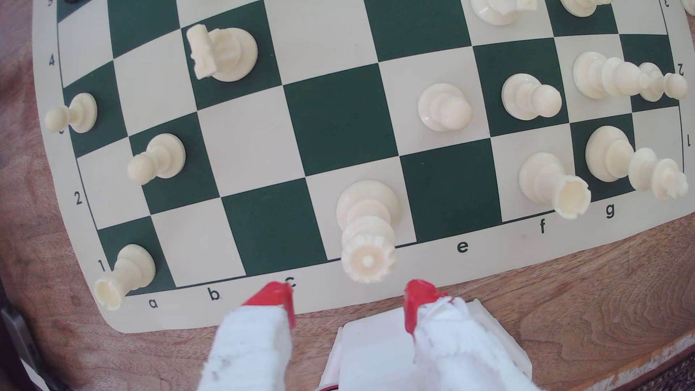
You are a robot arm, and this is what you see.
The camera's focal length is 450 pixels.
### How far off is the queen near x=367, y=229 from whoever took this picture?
13.3 cm

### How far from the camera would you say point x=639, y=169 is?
13.0 cm

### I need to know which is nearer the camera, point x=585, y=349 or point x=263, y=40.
Point x=263, y=40

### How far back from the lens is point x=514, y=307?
19.0 cm

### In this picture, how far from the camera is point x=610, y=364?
20.7 cm

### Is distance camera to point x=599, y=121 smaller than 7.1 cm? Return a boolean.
False

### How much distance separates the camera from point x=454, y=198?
17.2 cm

